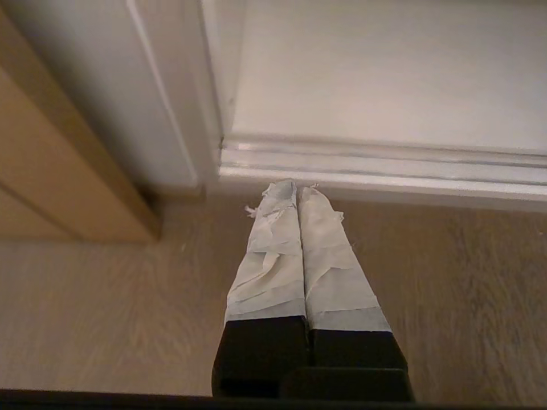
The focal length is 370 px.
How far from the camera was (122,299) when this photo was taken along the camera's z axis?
0.697 metres

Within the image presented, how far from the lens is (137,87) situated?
1.560ft

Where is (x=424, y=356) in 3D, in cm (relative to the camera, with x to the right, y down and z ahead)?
(27.9, 28.0, 69.2)

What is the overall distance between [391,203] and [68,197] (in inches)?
24.25

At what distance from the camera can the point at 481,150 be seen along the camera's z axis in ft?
2.561

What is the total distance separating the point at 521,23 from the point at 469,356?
2.561 ft

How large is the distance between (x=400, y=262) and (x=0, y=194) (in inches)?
27.94

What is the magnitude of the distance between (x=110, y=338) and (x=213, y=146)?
15.87 inches

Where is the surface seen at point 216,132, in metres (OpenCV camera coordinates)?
(-0.110, -0.137, 0.700)

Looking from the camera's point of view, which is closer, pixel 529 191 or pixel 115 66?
pixel 115 66

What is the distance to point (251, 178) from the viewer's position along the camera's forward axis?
0.752 metres

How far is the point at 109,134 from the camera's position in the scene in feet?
1.864

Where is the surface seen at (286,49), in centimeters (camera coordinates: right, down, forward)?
(2.9, -35.5, 84.9)

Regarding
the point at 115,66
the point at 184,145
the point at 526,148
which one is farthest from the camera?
the point at 526,148

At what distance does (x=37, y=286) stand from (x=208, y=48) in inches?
21.71

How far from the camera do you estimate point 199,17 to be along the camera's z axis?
50.0 centimetres

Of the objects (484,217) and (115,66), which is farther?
(484,217)

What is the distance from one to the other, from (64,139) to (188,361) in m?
0.452

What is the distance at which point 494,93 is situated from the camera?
83.2 centimetres

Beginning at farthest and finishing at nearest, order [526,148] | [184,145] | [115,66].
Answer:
[526,148], [184,145], [115,66]

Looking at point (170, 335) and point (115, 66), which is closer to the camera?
point (115, 66)

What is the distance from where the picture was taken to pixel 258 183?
75.5 cm

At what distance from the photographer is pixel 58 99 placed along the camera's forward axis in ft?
1.230
